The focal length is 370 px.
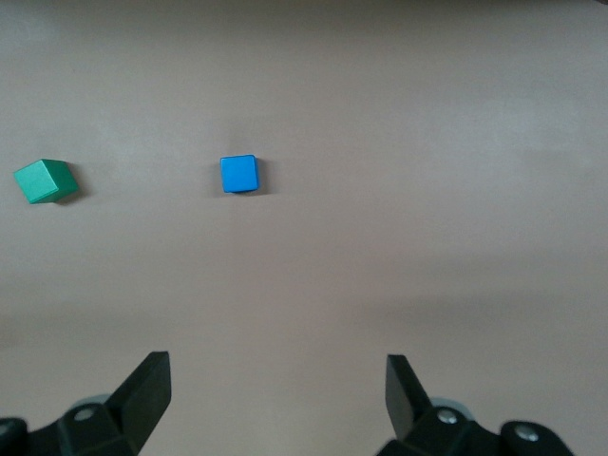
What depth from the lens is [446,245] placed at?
59.7 cm

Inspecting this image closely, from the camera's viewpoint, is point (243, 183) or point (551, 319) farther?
point (551, 319)

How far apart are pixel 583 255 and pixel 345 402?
468mm

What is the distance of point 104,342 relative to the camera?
602 mm

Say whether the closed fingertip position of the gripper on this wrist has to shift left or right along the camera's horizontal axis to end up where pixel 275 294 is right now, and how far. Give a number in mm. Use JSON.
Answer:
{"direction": "left", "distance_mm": 39}

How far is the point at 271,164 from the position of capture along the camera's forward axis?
0.575m

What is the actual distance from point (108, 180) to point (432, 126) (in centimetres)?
51.4

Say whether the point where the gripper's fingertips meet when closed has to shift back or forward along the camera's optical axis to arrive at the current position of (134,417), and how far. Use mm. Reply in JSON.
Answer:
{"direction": "back", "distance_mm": 46}

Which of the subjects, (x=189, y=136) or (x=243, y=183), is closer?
(x=243, y=183)

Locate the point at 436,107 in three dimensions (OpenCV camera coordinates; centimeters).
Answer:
(20.3, -19.0, 57.2)

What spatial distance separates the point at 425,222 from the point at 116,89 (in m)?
0.523

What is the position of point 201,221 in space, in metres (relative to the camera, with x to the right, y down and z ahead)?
(-0.166, -0.012, 0.583)

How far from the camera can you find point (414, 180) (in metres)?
0.584

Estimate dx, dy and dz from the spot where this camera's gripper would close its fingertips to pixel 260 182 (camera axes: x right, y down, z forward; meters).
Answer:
(-0.061, -0.133, 0.413)

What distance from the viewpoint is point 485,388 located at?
2.055 feet

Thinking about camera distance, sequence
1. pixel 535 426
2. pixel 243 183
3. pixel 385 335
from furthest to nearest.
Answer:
pixel 385 335 → pixel 243 183 → pixel 535 426

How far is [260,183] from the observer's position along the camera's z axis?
1.894 ft

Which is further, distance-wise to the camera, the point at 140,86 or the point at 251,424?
the point at 251,424

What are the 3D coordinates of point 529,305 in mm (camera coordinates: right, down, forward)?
(374, 127, 612)

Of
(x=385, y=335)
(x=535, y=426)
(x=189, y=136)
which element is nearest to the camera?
(x=535, y=426)

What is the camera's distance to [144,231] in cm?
58.2

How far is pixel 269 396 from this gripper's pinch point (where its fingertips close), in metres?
0.510

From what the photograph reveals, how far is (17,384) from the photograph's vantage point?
60.6 centimetres

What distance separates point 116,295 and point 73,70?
0.354 metres

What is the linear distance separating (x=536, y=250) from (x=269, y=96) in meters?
0.498

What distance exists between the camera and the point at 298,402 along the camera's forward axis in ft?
2.040

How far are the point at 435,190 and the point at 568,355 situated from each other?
0.371m
